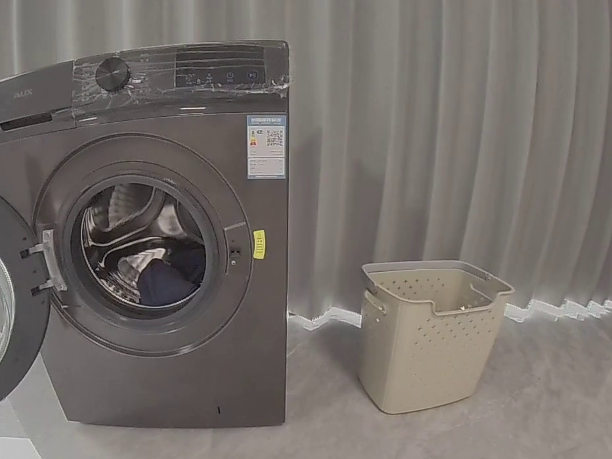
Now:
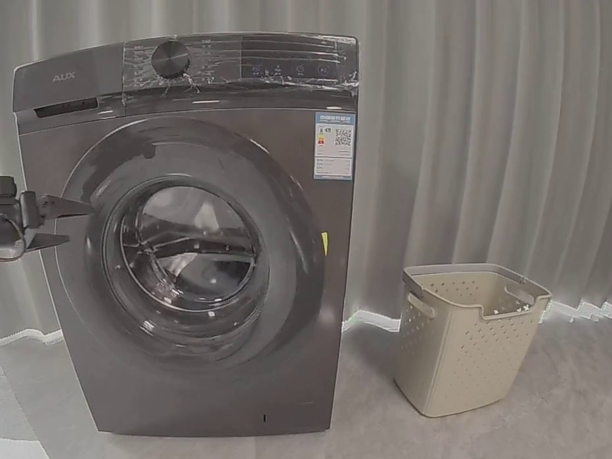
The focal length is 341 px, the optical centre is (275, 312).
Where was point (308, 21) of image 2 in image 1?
[272, 27]
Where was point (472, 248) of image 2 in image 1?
[444, 246]
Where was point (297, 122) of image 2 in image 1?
[230, 126]
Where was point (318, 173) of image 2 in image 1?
[251, 173]
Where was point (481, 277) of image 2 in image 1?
[446, 274]
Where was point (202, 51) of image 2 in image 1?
[141, 64]
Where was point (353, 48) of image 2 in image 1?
[283, 52]
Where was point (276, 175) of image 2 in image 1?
[212, 177]
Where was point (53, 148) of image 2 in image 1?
[16, 159]
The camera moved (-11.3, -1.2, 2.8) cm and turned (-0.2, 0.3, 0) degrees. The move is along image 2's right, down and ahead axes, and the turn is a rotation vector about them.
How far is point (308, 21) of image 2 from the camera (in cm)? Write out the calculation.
Match in image 1: (272, 27)
Lens distortion: too large to triangulate
Estimated depth ≈ 81.9 cm
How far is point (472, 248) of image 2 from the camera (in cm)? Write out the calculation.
Match in image 1: (444, 246)
Lens distortion: too large to triangulate
Estimated depth ≈ 120.9 cm
